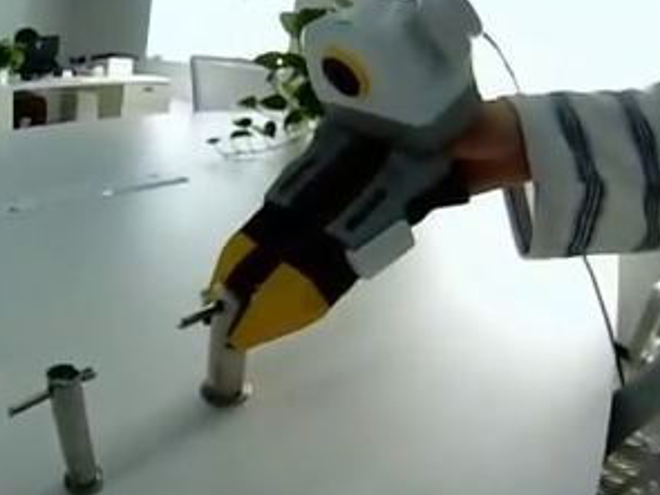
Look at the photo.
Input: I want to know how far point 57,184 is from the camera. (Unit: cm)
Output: about 54.5 centimeters
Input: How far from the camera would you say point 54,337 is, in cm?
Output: about 26.3 centimeters
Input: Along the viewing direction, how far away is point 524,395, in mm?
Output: about 308 millimeters
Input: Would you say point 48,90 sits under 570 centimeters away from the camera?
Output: yes
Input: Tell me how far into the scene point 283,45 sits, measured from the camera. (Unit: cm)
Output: about 311.0 centimeters
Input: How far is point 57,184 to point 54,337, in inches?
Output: about 14.4 inches
